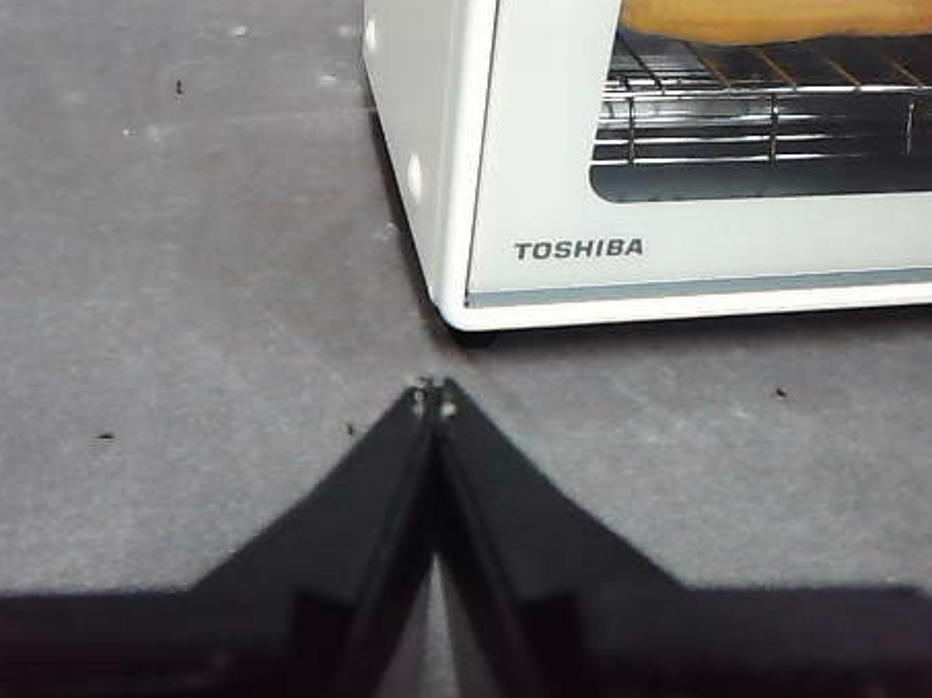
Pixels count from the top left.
To line the gripper up with the oven at pixel (585, 85) in its own frame, it must move 0.017 m up.
Measured against the claw, the oven at pixel (585, 85) lies right.
In the gripper's forward direction, the gap from the tips to the oven at pixel (585, 85) measures 0.143 m.
